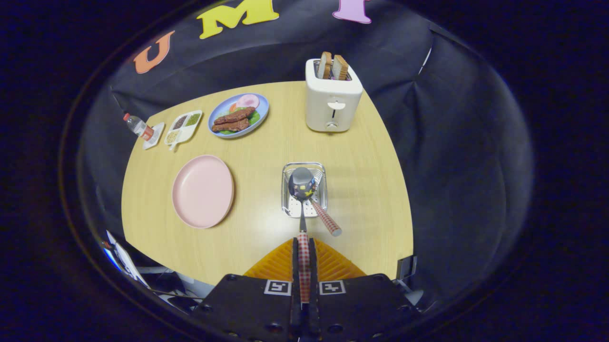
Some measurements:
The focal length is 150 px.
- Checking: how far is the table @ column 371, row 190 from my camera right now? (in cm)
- 36.3cm.
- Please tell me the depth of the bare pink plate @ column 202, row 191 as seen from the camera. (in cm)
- 33.2cm.
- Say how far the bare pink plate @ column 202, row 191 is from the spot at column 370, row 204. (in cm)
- 43.4cm.
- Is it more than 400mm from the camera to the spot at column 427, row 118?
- Yes.
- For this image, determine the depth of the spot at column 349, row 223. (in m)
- 0.328m.
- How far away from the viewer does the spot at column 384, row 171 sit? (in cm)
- 38.6cm.
